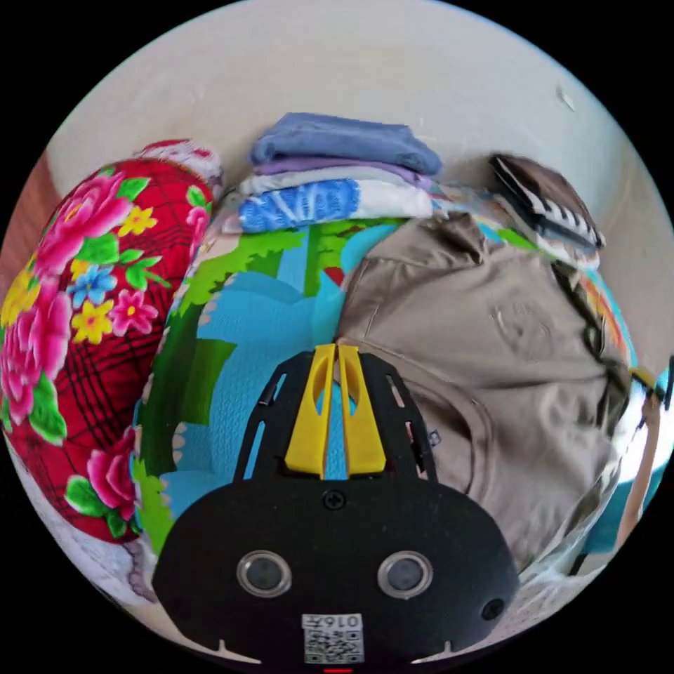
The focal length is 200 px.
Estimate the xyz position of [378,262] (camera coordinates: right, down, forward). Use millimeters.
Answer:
(65, -141, 325)

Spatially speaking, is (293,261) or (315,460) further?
(293,261)

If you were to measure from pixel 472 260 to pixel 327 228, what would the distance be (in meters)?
0.318

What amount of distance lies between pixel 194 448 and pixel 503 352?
18.45 inches

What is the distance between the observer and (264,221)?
1.135 feet

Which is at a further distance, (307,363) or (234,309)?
(234,309)

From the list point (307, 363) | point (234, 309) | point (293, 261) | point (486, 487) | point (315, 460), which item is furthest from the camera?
point (293, 261)

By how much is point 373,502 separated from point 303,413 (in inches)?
1.75

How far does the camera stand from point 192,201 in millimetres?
315

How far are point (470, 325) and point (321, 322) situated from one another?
9.16 inches

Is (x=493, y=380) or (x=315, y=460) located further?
(x=493, y=380)

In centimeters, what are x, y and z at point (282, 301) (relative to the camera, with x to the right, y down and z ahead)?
(-9.2, -6.6, 30.2)

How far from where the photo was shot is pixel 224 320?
0.933ft

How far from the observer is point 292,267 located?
0.339 m

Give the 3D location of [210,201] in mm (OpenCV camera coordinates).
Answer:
(-361, -392, 394)

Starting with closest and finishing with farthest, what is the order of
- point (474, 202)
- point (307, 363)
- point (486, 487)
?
point (307, 363) < point (486, 487) < point (474, 202)

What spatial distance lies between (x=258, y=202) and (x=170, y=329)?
305 mm

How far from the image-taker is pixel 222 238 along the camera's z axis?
40.1cm

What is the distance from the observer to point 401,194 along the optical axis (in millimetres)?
352

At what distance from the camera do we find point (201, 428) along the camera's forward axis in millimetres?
206

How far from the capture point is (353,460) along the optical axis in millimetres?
62

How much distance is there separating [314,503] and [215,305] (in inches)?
13.73

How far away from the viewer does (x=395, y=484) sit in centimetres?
4.9
